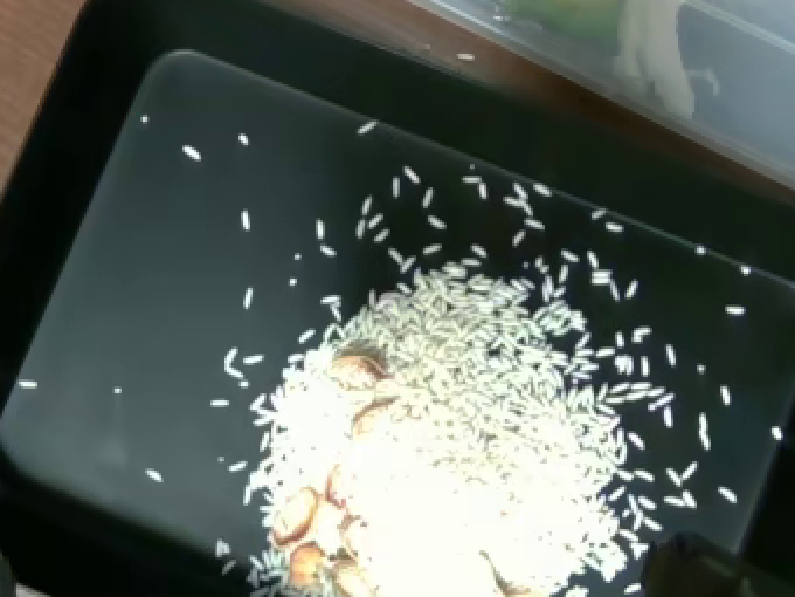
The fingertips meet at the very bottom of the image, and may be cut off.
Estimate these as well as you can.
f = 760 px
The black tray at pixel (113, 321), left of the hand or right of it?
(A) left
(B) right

(A) left

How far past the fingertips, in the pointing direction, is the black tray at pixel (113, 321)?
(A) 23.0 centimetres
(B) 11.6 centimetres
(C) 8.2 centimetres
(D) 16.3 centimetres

(D) 16.3 centimetres

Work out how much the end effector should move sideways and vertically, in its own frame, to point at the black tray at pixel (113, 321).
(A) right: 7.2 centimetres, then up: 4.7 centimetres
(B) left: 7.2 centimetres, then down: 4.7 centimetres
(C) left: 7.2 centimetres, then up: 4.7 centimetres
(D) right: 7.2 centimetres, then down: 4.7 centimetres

(B) left: 7.2 centimetres, then down: 4.7 centimetres

